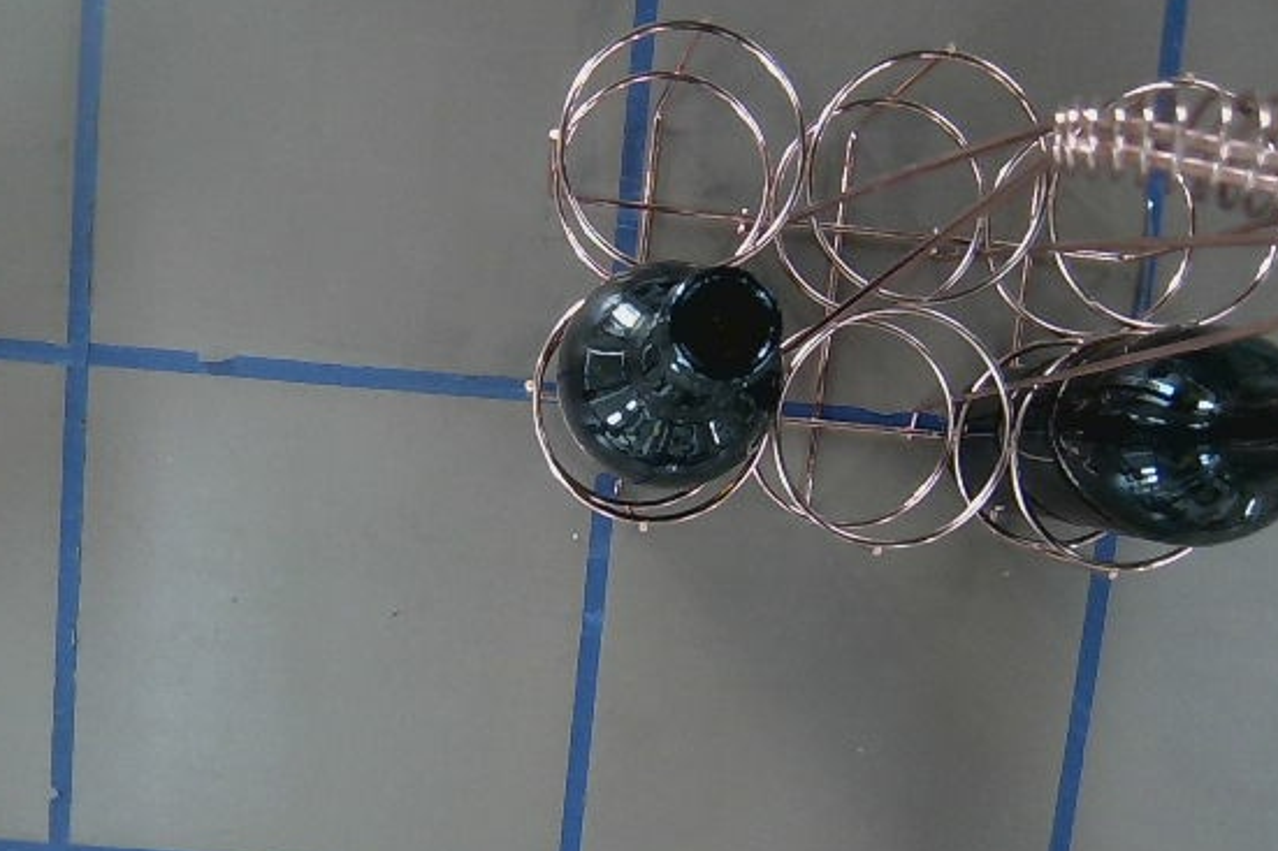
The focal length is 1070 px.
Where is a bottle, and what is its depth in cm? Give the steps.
Position in the image: (1179, 448)
Opposite edges: (1150, 363), (1186, 543)
Size in pixels = √((1186 - 1150)² + (543 - 363)²) = 184 px
Actual size ≈ 5.9 cm
Distance from the camera = focal length · actual size / size in pixels = 1070 · 5.9 / 184 = 34.3 cm
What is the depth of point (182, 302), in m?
0.48
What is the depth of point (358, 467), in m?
0.49
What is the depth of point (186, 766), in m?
0.51
